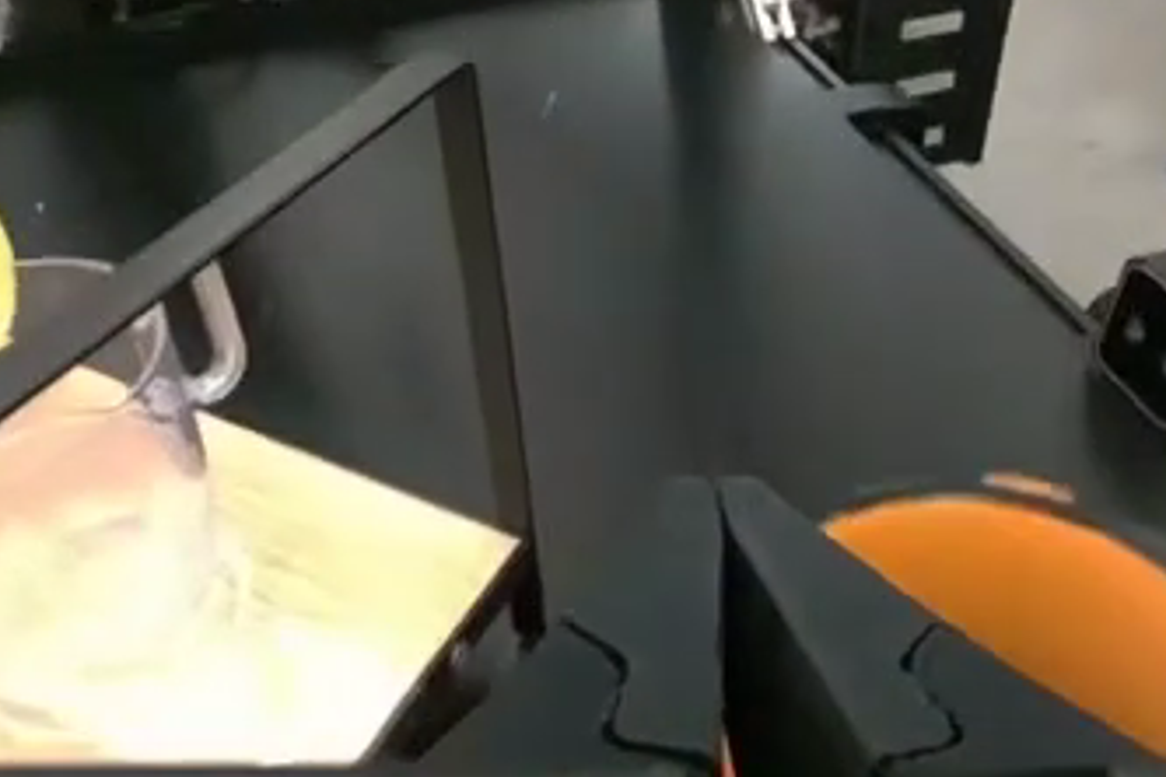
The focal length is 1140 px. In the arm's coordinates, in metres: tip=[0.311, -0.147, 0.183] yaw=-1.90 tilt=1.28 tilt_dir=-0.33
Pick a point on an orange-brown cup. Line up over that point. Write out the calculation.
Orange-brown cup: at (1066, 624)
Going straight down, the gripper lands: below the image
Gap right in the image ≈ 0.077 m
Gap up in the image ≈ 0.069 m
Image right, in the arm's axes = (cos(yaw), sin(yaw)) = (cos(-1.90), sin(-1.90)) = (-0.323, -0.946)
Image up, in the arm's axes = (-sin(yaw), cos(yaw)) = (0.946, -0.323)
Move = gap right · image right + gap up · image up = 0.077 · (-0.323, -0.946) + 0.069 · (0.946, -0.323) = (0.040, -0.095) m
Goal = tip + move = (0.311, -0.147) + (0.040, -0.095) = (0.351, -0.242) m
Length of the move = √(0.040² + (-0.095)²) = 0.103 m
Lined up before moving (within 0.02 m)? 0.103 ≥ 0.02, so no
